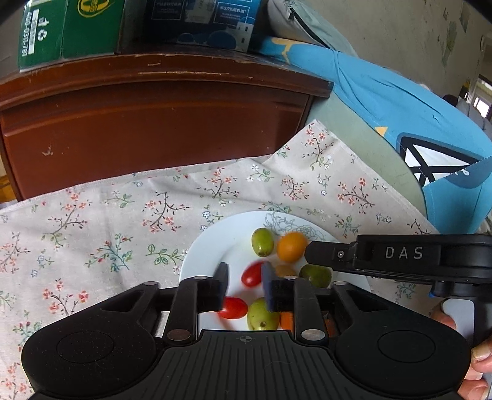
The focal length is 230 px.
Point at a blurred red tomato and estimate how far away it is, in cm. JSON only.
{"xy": [252, 275], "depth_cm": 21.3}
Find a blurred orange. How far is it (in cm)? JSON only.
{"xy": [291, 246], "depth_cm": 22.5}
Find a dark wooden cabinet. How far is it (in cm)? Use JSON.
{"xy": [153, 122], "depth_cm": 23.8}
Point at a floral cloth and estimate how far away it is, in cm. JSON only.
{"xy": [108, 221], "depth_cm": 22.2}
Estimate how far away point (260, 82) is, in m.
0.252
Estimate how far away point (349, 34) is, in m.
0.643
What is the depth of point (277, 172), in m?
0.362
